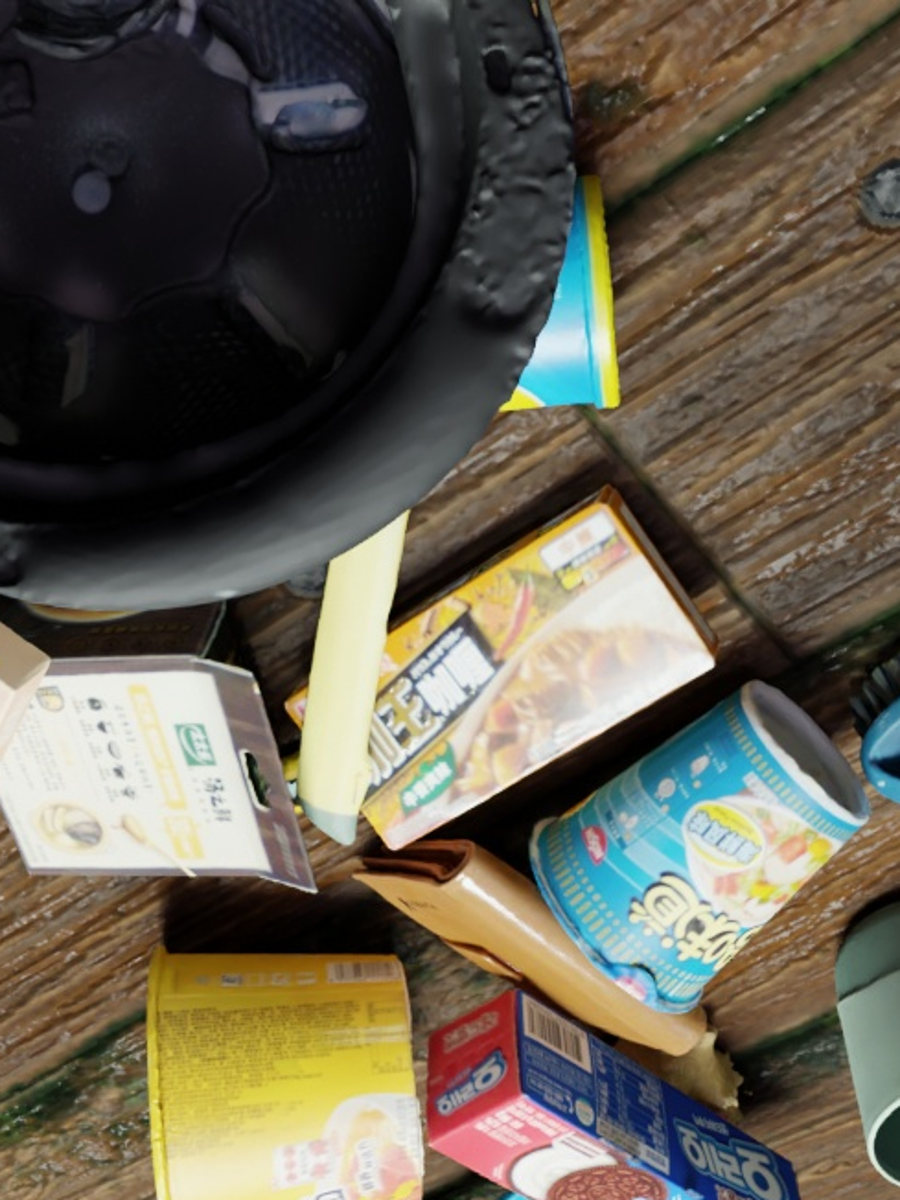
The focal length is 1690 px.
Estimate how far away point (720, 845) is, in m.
0.621
